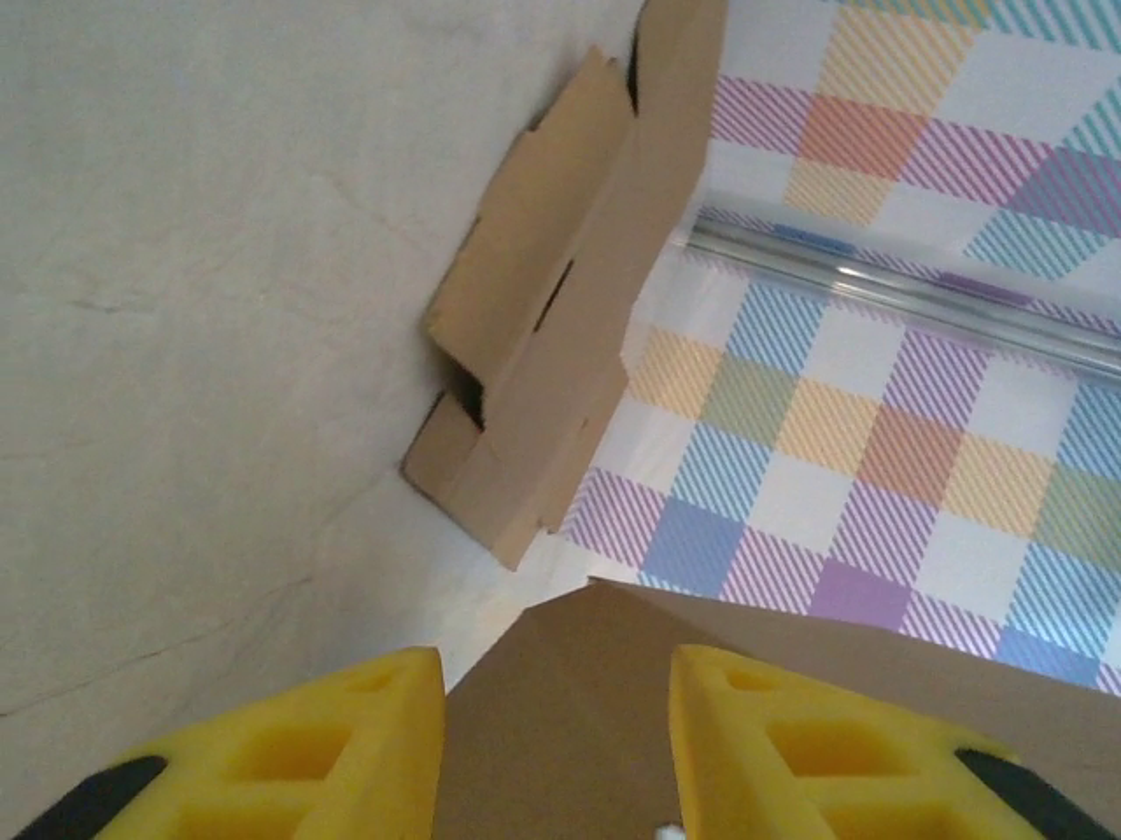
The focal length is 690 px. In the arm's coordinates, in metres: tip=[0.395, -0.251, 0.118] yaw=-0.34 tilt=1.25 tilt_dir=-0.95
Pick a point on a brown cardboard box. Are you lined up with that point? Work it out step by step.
Brown cardboard box: at (585, 200)
Spot straight below the gripper: (8, 456)
Error right in the image: about 0.191 m
Error up in the image: about -0.091 m, ignoring height (the point only appears above the landing spot because of the viewpoint)
Image right, in the arm's axes = (cos(yaw), sin(yaw)) = (cos(-0.34), sin(-0.34)) = (0.943, -0.333)
Image up, in the arm's axes = (-sin(yaw), cos(yaw)) = (0.333, 0.943)
Move = error right * image right + error up * image up = 0.191 * (0.943, -0.333) + (-0.091) * (0.333, 0.943) = (0.150, -0.149) m
New position = tip + move = (0.395, -0.251) + (0.150, -0.149) = (0.545, -0.400) m
Length of the move = sqrt(0.150^2 + (-0.149)^2) = 0.211 m
Lined up (within 0.02 m)? 0.211 >= 0.02, so no
